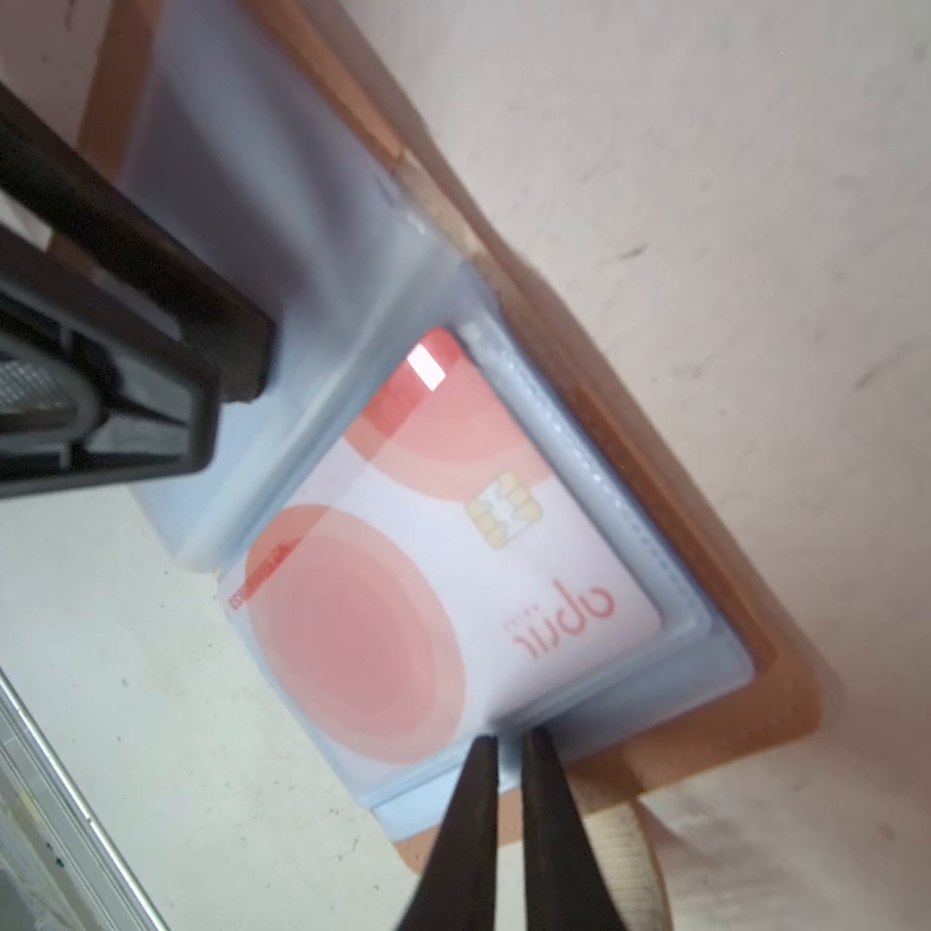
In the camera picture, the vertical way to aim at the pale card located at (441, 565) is up.
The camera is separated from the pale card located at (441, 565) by 9 centimetres.
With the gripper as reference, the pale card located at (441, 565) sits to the left.
